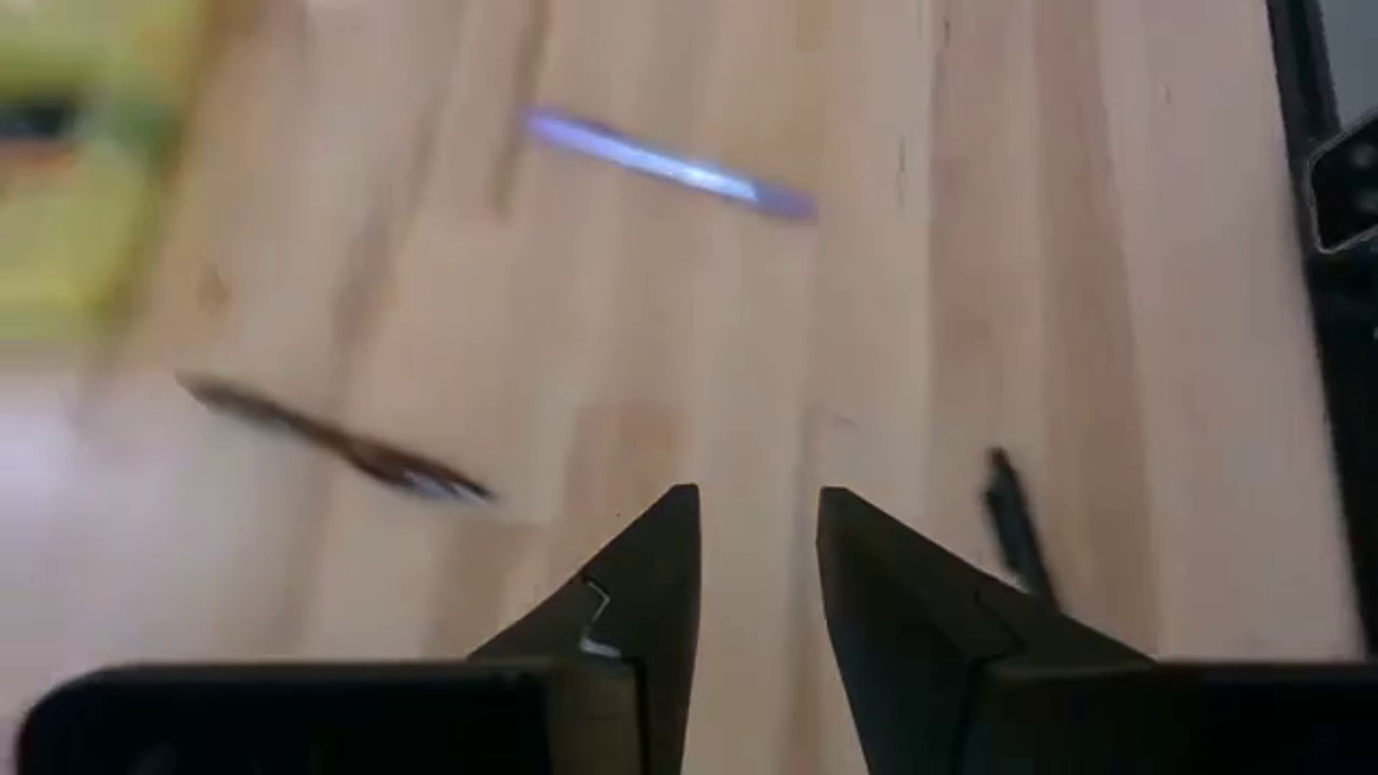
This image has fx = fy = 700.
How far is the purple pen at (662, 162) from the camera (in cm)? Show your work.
True span ≈ 13.6 cm
Edges: (529, 118), (815, 213)
Apparent span = √((815 − 529)² + (213 − 118)²) = 301 px
Distance = focal length × true span / apparent span = 700 × 13.6 / 301 = 31.6 cm
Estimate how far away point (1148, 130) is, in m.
0.290
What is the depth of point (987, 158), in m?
0.292
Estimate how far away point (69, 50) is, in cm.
31.5
